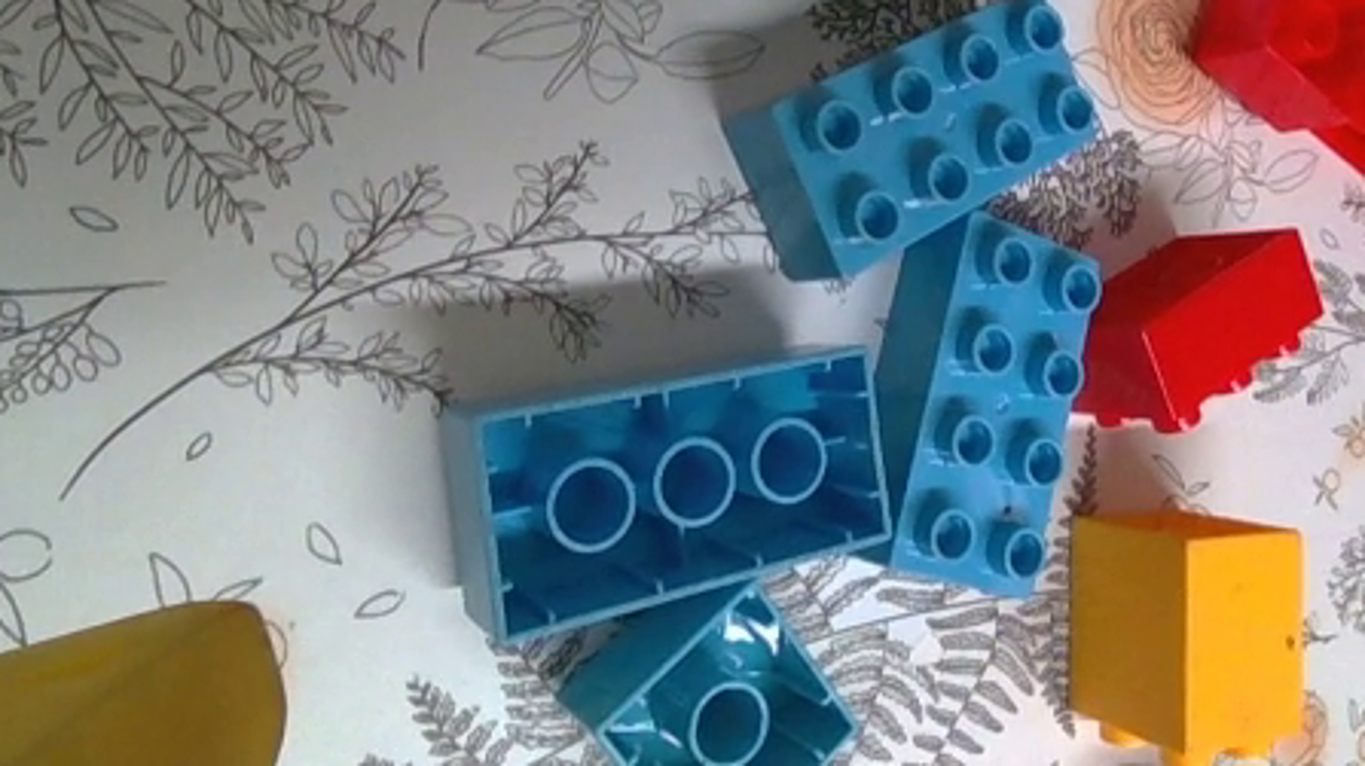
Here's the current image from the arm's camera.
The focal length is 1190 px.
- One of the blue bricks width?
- I'd put it at 1.2in.
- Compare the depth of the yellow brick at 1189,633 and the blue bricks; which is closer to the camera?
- The blue bricks are in front.
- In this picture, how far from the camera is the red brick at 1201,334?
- Roughly 8.7in.
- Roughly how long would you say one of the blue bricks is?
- My estimate is 2.6in.
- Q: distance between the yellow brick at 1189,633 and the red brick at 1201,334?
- That's roughly 2.1in.
